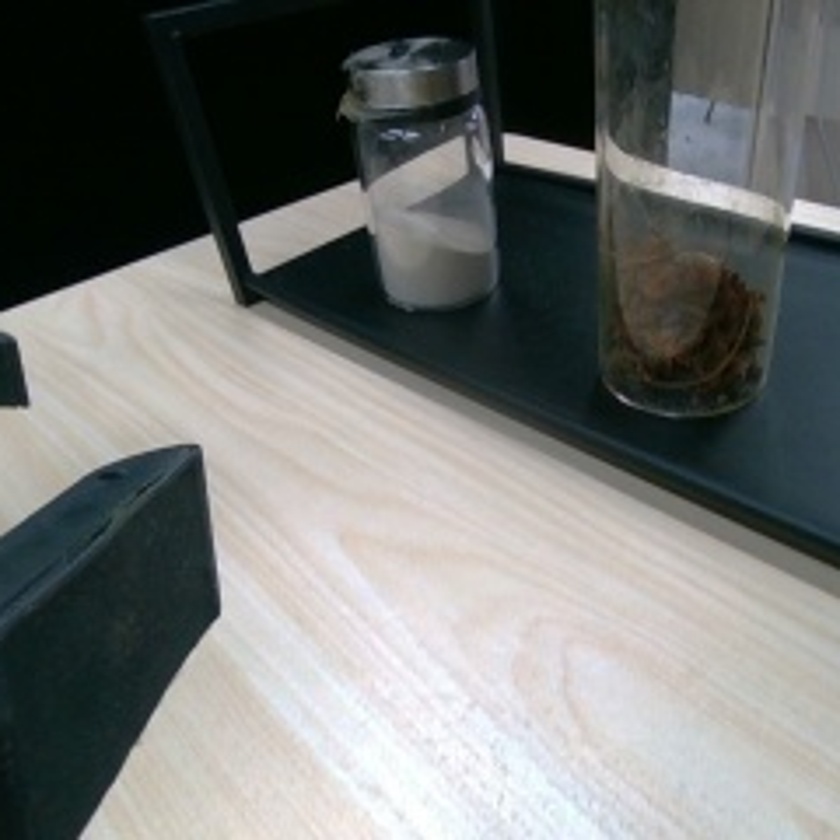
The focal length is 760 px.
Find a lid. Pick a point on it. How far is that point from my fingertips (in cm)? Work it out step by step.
Where the fingertips would meet: at (556, 464), depth ≈ 11.2 cm
Lid: at (411, 75), depth ≈ 29.4 cm
Forward = object depth - fingertip depth = 29.4 - 11.2 = 18.2 cm
Right of the fingertips ≈ -4.2 cm
Down from the fingertips ≈ -14.0 cm
Straight-line distance = √(forward² + right² + down²) = √(18.2² + (-4.2)² + (-14.0)²) = 23.3 cm
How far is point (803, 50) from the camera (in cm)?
21.9
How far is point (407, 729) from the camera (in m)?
0.199
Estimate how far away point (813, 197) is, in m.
1.791
